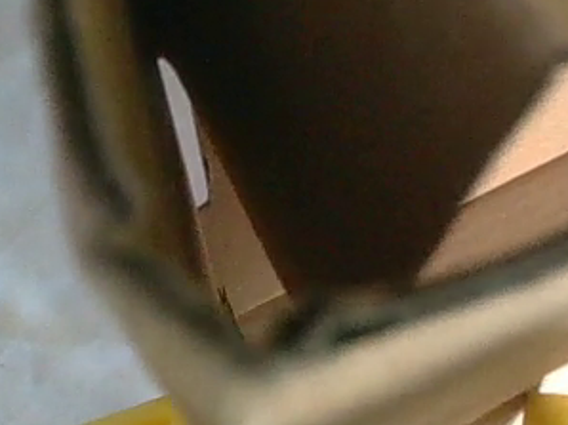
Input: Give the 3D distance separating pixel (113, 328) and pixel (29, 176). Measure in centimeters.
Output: 4
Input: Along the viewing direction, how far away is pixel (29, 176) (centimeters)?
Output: 18
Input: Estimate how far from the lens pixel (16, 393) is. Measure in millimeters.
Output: 167
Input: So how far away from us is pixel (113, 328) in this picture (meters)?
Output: 0.17
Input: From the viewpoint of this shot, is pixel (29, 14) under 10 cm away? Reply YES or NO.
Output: NO
